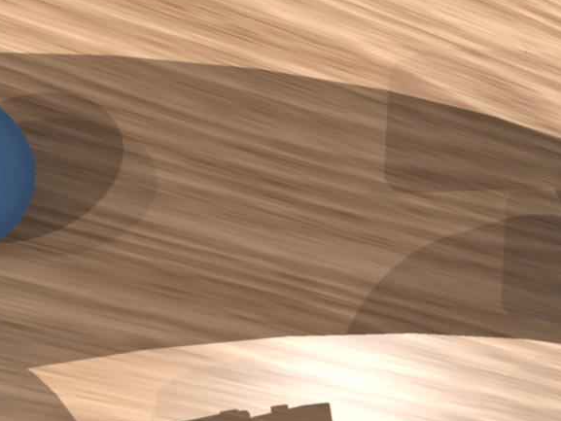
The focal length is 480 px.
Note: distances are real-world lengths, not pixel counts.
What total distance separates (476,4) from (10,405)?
0.666 feet

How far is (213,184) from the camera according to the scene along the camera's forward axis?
14.2 centimetres

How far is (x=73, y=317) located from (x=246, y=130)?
0.241 feet

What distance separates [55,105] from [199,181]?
4.7cm

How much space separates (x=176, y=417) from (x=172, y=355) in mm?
16

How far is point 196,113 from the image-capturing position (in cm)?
14.6

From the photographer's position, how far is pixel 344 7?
0.551 ft

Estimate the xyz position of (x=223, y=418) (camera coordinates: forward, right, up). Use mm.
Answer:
(130, -16, -57)

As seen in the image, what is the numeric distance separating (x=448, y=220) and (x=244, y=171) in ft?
0.23

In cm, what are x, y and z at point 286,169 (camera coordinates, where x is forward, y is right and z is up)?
(14.9, 0.2, 1.3)

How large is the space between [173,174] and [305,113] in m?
0.05

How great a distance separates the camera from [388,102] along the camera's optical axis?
164 mm

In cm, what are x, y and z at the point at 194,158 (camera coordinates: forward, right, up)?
(14.2, -2.6, 1.6)

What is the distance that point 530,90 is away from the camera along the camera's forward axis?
0.596 ft

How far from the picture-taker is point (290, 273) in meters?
0.14

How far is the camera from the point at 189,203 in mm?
139

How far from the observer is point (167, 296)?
0.434 feet

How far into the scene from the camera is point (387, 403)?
14.3 centimetres
